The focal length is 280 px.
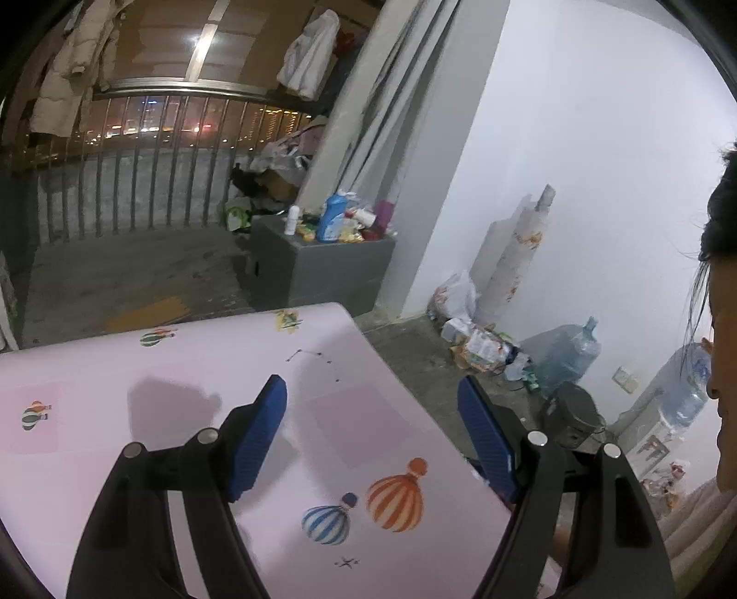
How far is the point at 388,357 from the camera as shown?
1.26 meters

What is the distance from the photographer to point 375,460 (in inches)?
11.28

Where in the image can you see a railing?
(138, 161)

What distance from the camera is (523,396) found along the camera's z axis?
1.28 metres

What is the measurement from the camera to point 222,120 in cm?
162.8

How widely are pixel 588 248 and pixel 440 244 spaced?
0.88m

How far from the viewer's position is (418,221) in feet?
4.51

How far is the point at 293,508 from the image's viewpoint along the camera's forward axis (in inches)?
8.34

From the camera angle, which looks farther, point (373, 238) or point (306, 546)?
point (373, 238)

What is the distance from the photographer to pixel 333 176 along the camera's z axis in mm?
1266

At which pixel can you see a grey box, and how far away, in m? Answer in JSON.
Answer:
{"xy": [323, 267], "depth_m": 1.075}

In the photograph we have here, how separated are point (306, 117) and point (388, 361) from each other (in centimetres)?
204.7

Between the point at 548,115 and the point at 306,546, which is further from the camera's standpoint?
the point at 548,115

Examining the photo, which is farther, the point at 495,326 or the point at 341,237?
the point at 495,326

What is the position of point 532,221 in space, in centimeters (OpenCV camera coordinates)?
(89.6, -48.2, 132.5)

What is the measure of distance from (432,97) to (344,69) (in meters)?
0.71

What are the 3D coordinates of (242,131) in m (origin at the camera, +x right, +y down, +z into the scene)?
(-1.021, -1.431, 1.790)

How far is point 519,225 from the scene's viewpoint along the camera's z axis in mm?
1393

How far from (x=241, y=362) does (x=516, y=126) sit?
1.74 metres
